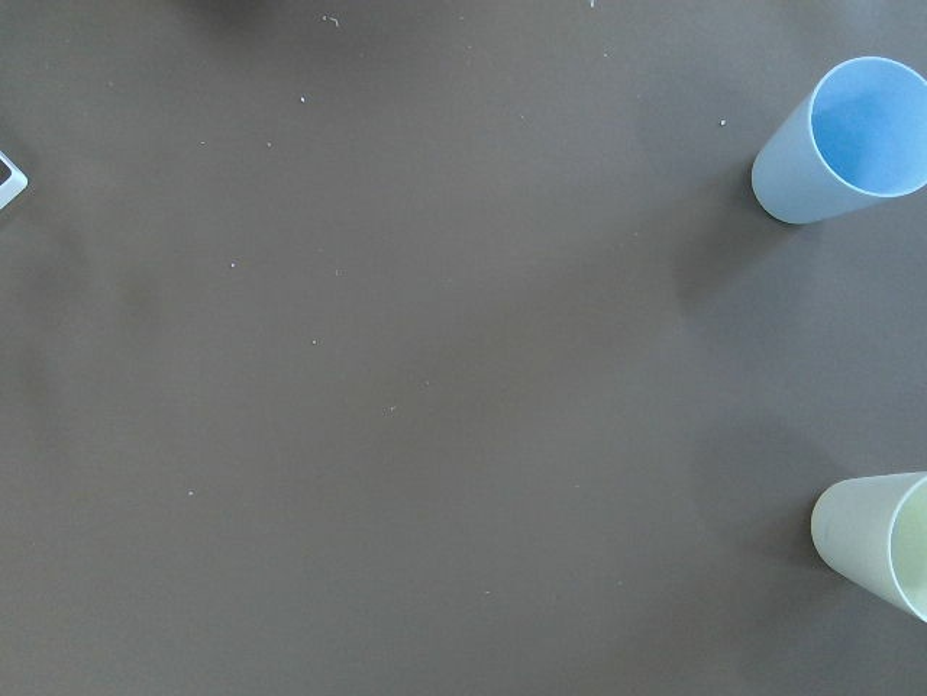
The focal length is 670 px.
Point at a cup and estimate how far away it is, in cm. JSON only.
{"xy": [848, 152], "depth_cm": 40.4}
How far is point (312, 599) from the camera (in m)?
0.373
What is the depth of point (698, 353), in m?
0.407
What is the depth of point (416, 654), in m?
0.374
